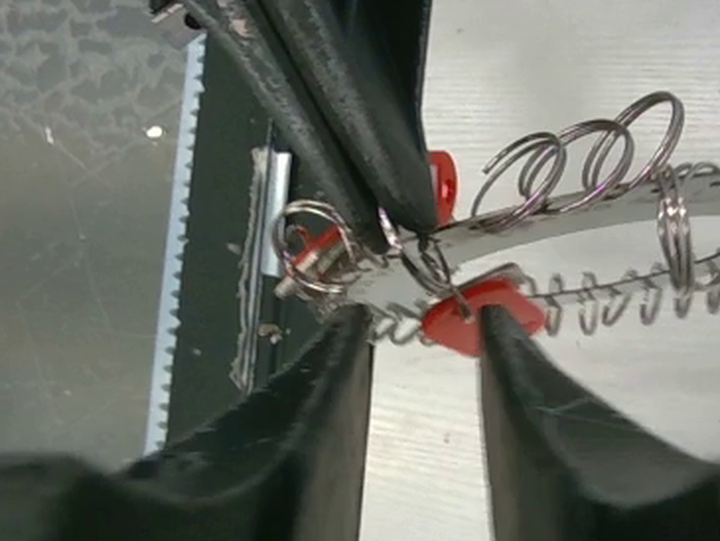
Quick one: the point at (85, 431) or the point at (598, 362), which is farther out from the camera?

The point at (85, 431).

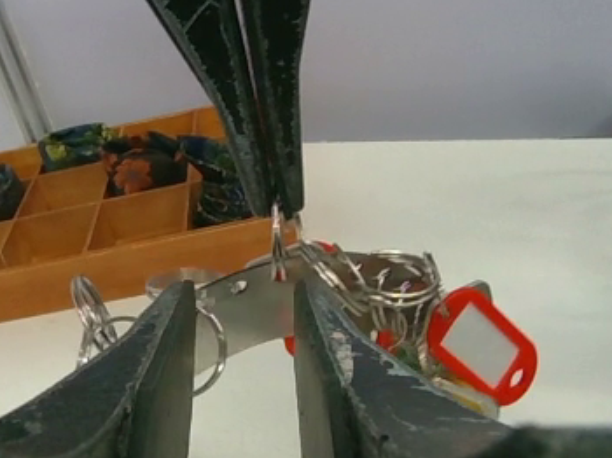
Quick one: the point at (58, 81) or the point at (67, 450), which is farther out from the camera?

The point at (58, 81).

